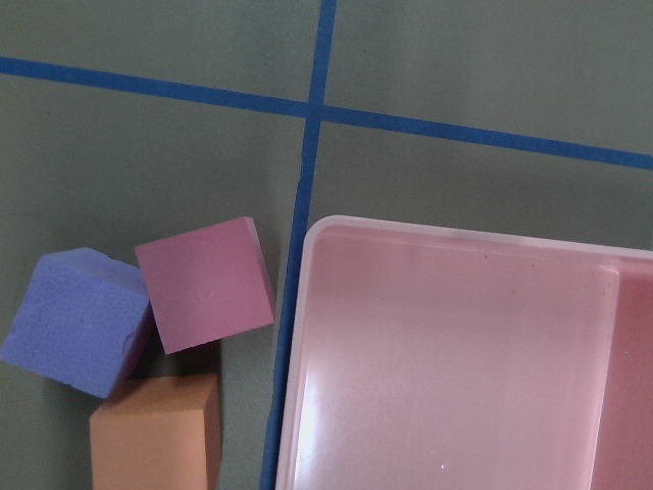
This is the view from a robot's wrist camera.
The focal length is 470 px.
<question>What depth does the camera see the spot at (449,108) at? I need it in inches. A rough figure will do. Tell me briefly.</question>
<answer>Maybe 12 inches.</answer>
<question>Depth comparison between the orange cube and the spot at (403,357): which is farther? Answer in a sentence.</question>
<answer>The spot at (403,357) is more distant.</answer>
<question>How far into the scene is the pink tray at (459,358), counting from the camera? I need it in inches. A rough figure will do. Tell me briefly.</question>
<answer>About 13 inches.</answer>
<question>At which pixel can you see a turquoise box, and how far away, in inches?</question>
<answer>I'd need a view that shows the turquoise box, and this one doesn't.</answer>
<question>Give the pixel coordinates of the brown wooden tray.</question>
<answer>I can't see the brown wooden tray here.</answer>
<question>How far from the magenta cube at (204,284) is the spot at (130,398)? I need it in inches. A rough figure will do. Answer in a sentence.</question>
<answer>I'd say 3 inches.</answer>
